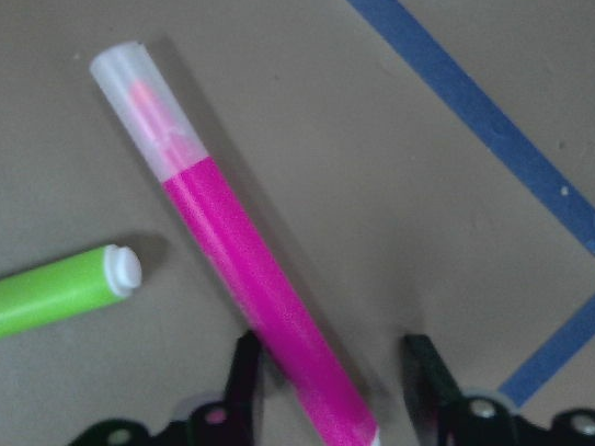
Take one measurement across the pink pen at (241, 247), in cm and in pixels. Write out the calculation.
Actual size ≈ 1.4 cm
Edges: (213, 265), (260, 236)
Size in the image = √((260 − 213)² + (265 − 236)²) = 55 px
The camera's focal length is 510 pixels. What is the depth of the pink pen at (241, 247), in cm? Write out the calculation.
Depth = focal length × actual size / size in the image = 510 × 1.4 / 55 = 13.0 cm
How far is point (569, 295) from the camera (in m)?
0.15
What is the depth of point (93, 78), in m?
0.14
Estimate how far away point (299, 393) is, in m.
0.14
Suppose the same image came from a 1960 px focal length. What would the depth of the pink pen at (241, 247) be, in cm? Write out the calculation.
Depth = focal length × actual size / size in the image = 1960 × 1.4 / 55 = 49.9 cm
